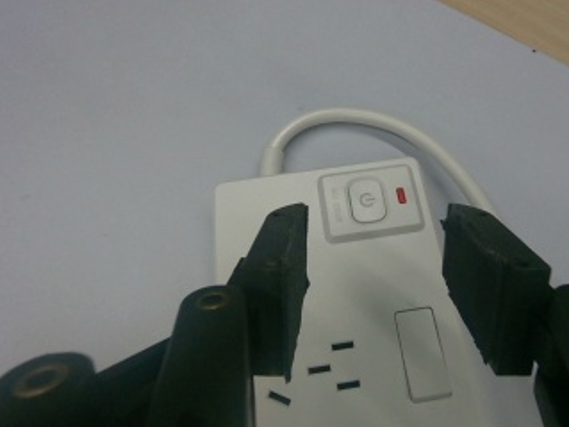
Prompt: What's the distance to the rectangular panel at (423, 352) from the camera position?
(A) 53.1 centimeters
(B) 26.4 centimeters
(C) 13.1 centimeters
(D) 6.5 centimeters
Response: C

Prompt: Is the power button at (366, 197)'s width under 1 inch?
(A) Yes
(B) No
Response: A

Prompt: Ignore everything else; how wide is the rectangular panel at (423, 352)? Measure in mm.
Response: 13 millimeters

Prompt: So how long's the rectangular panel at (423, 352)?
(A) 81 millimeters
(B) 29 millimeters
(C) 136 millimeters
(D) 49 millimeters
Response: B

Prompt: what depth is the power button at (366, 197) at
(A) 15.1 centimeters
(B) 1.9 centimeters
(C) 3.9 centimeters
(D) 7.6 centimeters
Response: A

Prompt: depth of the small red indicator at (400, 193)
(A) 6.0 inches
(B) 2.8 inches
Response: A

